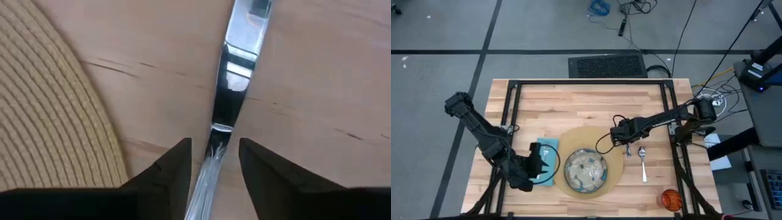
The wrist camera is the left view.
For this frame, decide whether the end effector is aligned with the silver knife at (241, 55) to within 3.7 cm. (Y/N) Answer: N
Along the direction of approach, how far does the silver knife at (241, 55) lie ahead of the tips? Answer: 13 mm
